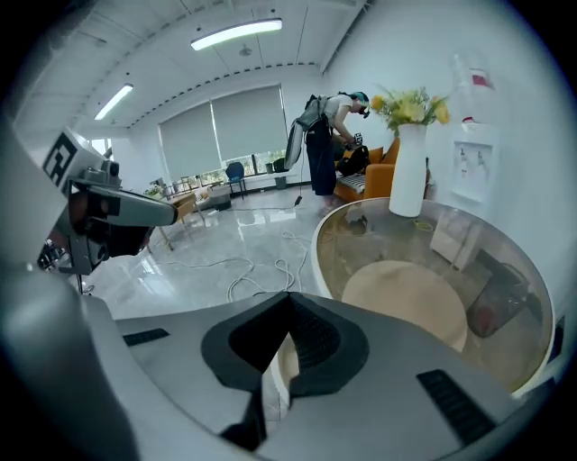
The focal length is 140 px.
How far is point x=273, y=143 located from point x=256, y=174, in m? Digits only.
0.87
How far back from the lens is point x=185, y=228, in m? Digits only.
1.79
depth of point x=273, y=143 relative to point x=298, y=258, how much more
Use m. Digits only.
2.07
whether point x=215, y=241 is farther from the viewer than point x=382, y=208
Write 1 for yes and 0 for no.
1
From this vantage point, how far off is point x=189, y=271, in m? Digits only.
0.90
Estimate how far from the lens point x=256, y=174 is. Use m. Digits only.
3.34
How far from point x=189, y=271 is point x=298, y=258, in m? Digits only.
0.86
